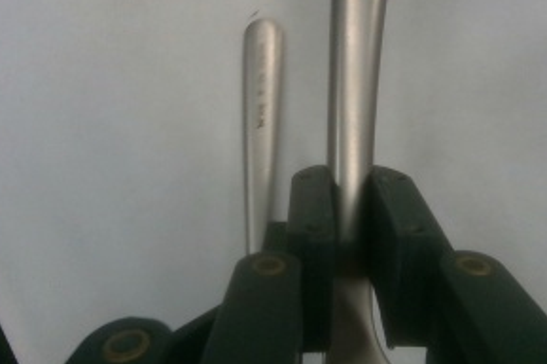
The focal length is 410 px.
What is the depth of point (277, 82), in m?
0.14
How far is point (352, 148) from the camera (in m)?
0.09
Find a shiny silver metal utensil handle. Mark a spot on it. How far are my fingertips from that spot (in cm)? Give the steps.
Where the fingertips would meet: at (344, 195), depth ≈ 11.2 cm
Shiny silver metal utensil handle: at (264, 48), depth ≈ 14.4 cm
Forward = object depth − fingertip depth = 14.4 − 11.2 = 3.2 cm
Right of the fingertips ≈ -2.6 cm
Down from the fingertips ≈ -4.9 cm
Straight-line distance = √(forward² + right² + down²) = √(3.2² + (-2.6)² + (-4.9)²) = 6.4 cm
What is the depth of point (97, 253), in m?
0.14
